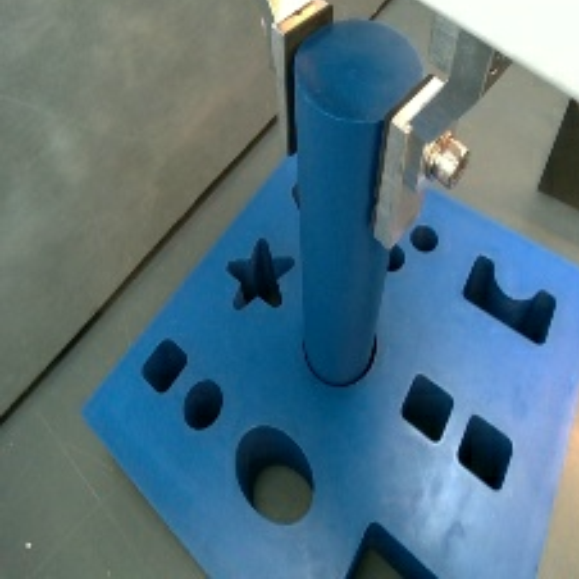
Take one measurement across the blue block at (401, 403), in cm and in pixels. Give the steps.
Actual size ≈ 24.3 cm
Edges: (138, 340), (564, 442)
Size in pixels = √((564 − 138)² + (442 − 340)²) = 438 px
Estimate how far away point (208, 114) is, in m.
0.392
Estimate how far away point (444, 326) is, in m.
0.238
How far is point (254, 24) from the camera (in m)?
0.425
